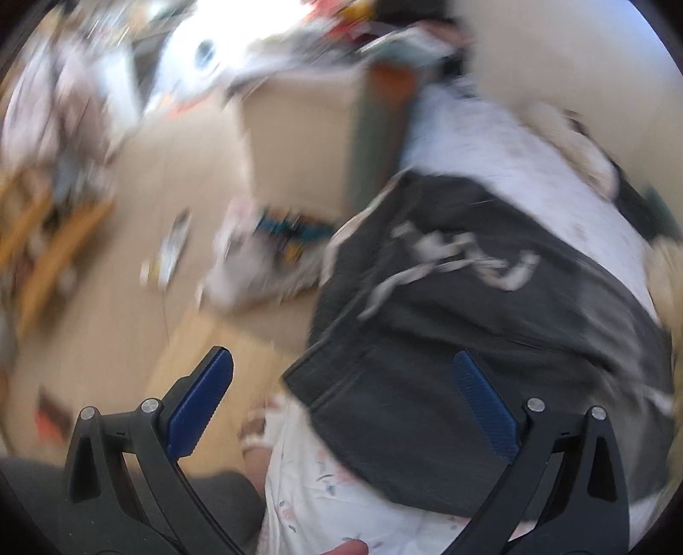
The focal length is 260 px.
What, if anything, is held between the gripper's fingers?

The gripper is open and is not holding anything between its fingers.

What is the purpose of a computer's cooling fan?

A cooling fan moves air through the computer to carry heat away from its components.

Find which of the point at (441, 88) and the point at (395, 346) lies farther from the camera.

the point at (441, 88)

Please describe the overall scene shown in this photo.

The photo shows a cluttered indoor room viewed from above, with a dark garment that has pale drawstrings spread across a bed. To the left is a light brown floor with various items on it, and a large box stands near the bed. Two gripper fingers with blue pads are visible in the foreground.

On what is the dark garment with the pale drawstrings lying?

The dark garment is lying on a bed with a light-coloured cover.

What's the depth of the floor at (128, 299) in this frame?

26.9 inches

